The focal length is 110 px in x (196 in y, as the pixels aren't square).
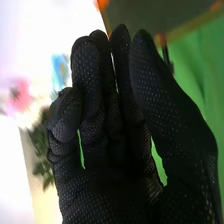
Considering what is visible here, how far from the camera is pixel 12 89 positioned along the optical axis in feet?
0.694

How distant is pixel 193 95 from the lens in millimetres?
1095

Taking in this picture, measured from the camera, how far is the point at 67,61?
0.678ft
